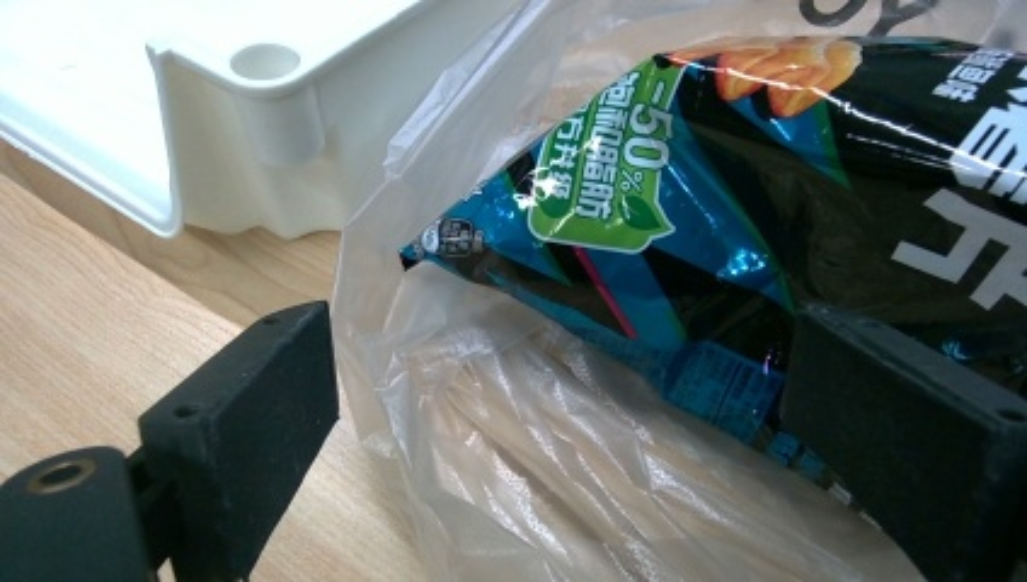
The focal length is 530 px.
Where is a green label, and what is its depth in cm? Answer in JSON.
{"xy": [604, 156], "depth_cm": 13.2}
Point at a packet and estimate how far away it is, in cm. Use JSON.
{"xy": [785, 173], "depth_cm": 11.5}
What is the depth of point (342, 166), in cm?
16.6
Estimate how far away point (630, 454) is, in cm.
15.7
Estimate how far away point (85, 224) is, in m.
0.18
